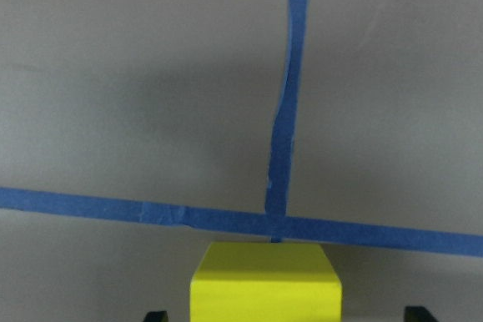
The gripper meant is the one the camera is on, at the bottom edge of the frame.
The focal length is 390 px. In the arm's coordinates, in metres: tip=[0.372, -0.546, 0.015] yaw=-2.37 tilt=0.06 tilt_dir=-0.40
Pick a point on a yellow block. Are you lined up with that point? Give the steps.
Yellow block: pixel (266, 306)
Going straight down, the gripper lands at: (283, 317)
Error right in the picture ≈ -0.007 m
Error up in the picture ≈ 0.018 m
Picture right, in the arm's axes = (cos(yaw), sin(yaw)) = (cos(-2.37), sin(-2.37)) = (-0.717, -0.697)
Picture up, in the arm's axes = (-sin(yaw), cos(yaw)) = (0.697, -0.717)
Move = error right * picture right + error up * picture up = -0.007 * (-0.717, -0.697) + 0.018 * (0.697, -0.717) = (0.018, -0.008) m
Goal = tip + move = (0.372, -0.546) + (0.018, -0.008) = (0.390, -0.554) m
Distance to move = sqrt(0.018^2 + (-0.008)^2) = 0.01970 m
Lined up (within 0.02 m)? 0.01970 < 0.02, so yes
